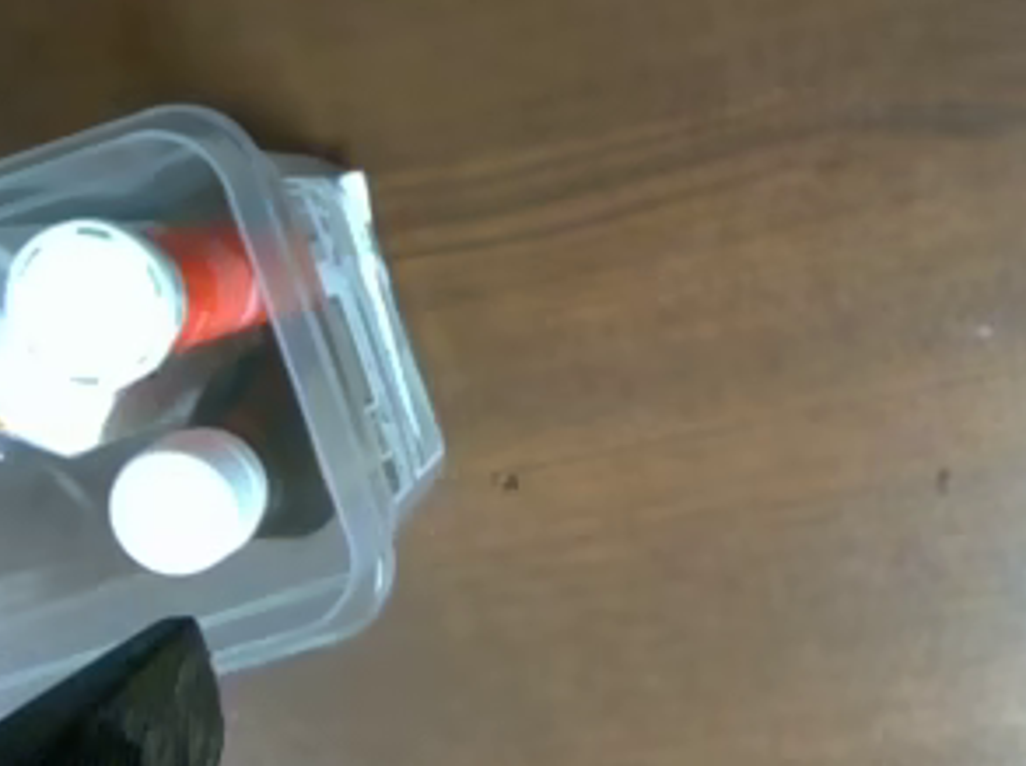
Which way should the wrist camera pan, right or left, to bring the white cap at (187,501) to the middle of the image?

Left.

Pushing it away from the image centre, which direction does the white cap at (187,501) go: right or left?

Left.

